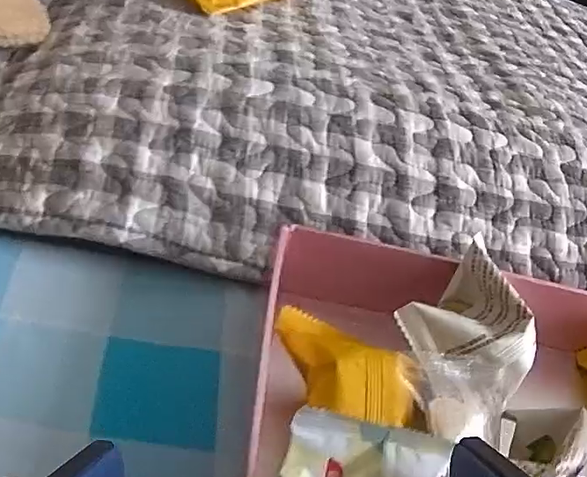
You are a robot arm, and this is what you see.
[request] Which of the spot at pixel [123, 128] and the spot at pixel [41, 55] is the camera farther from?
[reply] The spot at pixel [41, 55].
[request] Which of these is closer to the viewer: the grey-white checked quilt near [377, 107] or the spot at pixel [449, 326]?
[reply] Looks like the spot at pixel [449, 326].
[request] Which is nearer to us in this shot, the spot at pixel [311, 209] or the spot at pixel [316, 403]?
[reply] The closer one is the spot at pixel [316, 403].
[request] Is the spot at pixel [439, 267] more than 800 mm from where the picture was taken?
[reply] Nope.
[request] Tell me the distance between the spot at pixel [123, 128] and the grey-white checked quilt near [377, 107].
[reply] Just about 153 mm.
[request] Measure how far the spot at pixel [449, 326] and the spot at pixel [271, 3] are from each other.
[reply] Somewhere around 347 mm.
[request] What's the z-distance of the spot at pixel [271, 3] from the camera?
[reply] The camera is 526 mm from the spot at pixel [271, 3].
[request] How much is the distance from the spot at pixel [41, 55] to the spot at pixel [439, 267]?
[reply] About 301 mm apart.
